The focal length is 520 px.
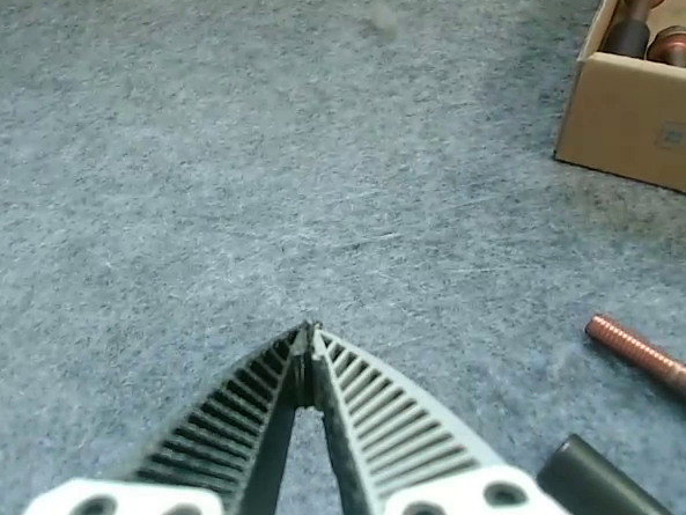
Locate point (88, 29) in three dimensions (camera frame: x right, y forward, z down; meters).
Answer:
(-0.166, 0.342, -0.149)

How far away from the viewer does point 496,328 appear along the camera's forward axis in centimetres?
18.7

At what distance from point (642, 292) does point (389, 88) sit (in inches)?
5.91

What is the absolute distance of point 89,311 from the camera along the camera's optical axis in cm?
22.1

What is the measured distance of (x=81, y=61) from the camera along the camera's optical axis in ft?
1.060

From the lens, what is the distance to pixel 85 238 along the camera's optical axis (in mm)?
244

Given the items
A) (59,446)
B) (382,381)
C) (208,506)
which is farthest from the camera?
(59,446)

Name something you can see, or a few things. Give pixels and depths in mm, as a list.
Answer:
- sleeve [609,494]: 141 mm
- bolt [650,359]: 166 mm

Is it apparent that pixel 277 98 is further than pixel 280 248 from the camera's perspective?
Yes

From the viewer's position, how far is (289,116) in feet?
0.871

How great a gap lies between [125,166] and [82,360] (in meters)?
0.105

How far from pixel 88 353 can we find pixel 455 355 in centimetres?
14.4

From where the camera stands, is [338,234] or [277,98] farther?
[277,98]

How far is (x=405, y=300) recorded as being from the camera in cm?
19.9

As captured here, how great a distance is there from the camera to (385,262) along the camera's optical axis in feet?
0.686

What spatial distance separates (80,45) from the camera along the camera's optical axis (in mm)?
334

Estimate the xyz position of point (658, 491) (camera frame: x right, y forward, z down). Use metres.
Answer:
(0.092, 0.152, 0.068)

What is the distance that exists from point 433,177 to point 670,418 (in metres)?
0.124
